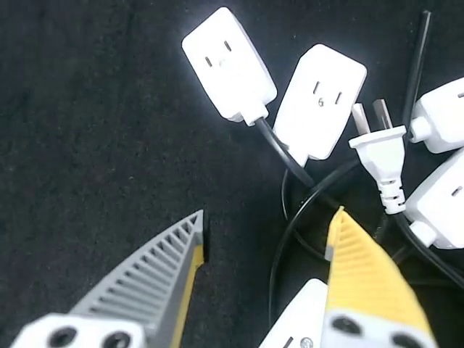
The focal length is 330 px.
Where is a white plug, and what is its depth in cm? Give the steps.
Position in the image: (437, 123)
Edge pixels: (437, 88), (437, 152)
Size in pixels = 152 - 88 = 64 px
Physical size ≈ 3.0 cm
Depth = focal length × physical size / size in pixels = 330 × 3.0 / 64 = 15.5 cm
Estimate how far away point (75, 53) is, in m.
0.181
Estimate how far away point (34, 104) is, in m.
0.176
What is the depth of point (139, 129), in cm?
17.3
